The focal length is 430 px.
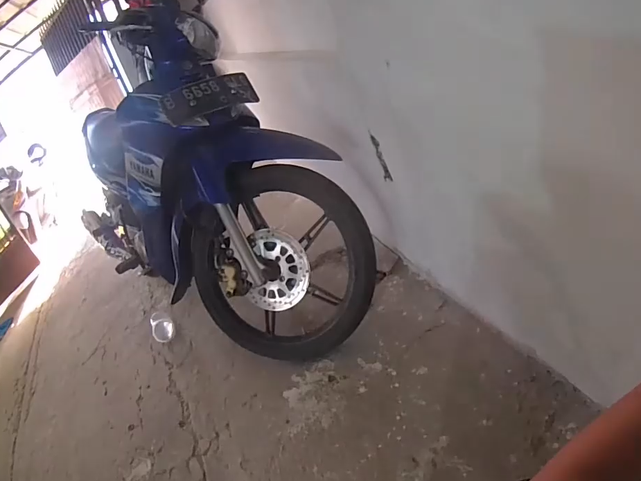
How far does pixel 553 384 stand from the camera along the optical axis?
2.585 ft

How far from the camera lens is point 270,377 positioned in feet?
3.902

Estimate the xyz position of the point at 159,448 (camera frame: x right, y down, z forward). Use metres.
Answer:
(-0.539, 0.594, 1.141)

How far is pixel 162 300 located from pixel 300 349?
0.927 meters

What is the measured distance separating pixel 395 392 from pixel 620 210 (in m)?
0.699

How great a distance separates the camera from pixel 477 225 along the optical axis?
0.792m

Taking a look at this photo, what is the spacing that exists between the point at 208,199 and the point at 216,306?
320 millimetres

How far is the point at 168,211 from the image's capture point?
1.165 meters

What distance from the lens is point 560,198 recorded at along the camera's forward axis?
1.678 ft

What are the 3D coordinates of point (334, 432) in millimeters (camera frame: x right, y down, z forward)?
(17, 451, 949)

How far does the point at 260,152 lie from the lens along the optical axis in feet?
3.573

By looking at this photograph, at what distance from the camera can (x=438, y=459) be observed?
79.4 cm

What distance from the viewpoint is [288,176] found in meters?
1.116

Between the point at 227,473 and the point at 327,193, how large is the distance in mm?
779

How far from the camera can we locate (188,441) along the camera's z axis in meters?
1.121

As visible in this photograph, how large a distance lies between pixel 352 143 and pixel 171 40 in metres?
0.631

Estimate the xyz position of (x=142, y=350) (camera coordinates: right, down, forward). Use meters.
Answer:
(-0.740, 0.398, 1.578)
